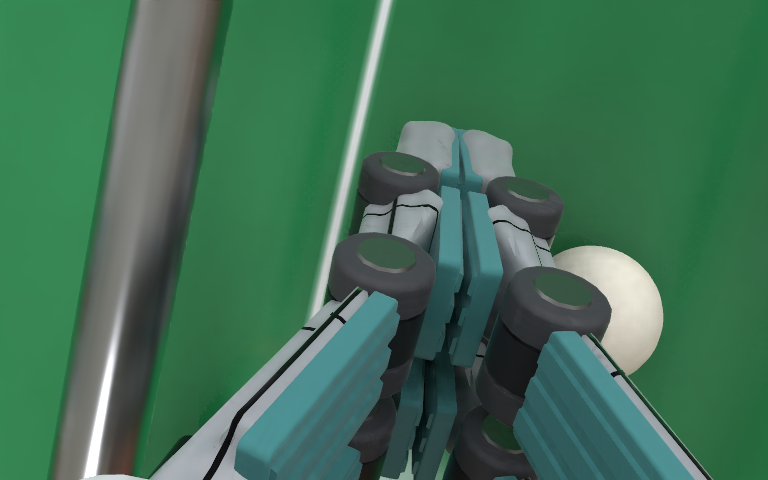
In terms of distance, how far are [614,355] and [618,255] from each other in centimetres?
2.4

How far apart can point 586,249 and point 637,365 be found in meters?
0.03

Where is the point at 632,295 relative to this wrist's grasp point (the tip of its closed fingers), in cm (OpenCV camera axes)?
(4.5, 1.0, 0.2)

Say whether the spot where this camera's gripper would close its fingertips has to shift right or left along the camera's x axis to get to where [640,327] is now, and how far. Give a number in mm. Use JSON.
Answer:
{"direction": "right", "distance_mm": 46}

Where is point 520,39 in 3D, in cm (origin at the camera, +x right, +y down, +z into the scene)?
(3.5, -5.2, 17.3)

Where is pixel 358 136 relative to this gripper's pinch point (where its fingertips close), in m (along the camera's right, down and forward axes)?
(-0.018, -0.030, 0.030)

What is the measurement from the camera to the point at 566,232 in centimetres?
17.9

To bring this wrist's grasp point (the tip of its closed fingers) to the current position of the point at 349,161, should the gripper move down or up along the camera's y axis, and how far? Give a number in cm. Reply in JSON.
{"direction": "up", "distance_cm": 2.4}

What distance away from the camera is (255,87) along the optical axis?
17.8 centimetres

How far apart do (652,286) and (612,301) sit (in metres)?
0.01

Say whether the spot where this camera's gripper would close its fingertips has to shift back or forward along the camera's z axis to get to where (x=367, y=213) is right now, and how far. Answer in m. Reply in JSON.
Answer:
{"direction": "back", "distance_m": 0.031}

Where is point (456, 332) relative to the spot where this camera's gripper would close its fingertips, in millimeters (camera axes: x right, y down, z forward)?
(0, 12, -42)

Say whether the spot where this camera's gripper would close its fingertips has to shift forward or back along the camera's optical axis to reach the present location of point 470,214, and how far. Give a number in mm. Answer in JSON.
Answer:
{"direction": "back", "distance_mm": 34}

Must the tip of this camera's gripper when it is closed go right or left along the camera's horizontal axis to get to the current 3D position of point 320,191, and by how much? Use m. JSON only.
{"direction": "left", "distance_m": 0.028}

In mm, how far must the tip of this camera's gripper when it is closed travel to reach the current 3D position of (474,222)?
38

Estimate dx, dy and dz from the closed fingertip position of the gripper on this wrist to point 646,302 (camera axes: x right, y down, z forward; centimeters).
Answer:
(4.8, 1.1, 0.3)

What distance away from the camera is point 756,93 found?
17.3 centimetres

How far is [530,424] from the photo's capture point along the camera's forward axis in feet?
0.30

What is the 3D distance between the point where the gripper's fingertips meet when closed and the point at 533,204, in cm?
3.4

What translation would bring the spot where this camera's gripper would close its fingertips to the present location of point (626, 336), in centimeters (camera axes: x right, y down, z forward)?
(4.3, 1.9, 0.0)
